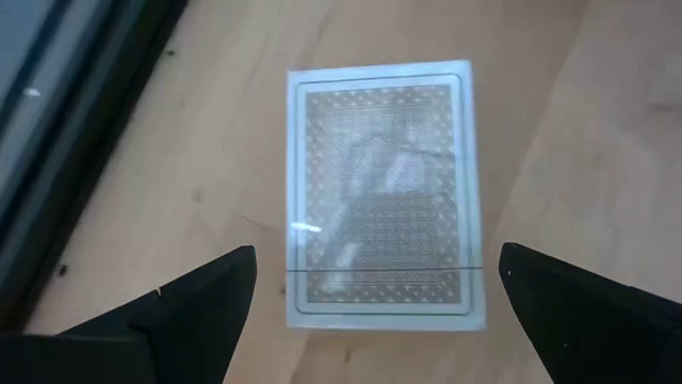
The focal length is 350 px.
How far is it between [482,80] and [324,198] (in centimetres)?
7.8

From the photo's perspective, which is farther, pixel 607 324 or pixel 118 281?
pixel 118 281

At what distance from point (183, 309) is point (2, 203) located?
4.71 inches

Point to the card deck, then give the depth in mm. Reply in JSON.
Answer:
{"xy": [380, 192], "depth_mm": 116}

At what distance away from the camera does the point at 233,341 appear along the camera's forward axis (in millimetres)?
91

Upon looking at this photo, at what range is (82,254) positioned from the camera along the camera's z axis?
14.6cm

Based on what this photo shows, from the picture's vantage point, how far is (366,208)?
11.6 centimetres

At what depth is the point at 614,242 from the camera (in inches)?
4.86

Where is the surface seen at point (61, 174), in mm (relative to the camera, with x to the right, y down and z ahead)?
(-110, -8, 133)

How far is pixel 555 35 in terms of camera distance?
0.435 feet

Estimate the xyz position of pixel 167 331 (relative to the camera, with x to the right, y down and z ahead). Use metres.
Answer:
(-0.033, 0.025, 0.063)

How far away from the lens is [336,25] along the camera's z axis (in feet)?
0.469

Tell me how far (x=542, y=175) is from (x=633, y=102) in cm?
4.3

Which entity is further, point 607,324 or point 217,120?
point 217,120

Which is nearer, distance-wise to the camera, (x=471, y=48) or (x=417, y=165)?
(x=417, y=165)

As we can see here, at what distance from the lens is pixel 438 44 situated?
0.451 ft

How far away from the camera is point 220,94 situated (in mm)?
146

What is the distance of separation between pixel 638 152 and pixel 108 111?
205 millimetres
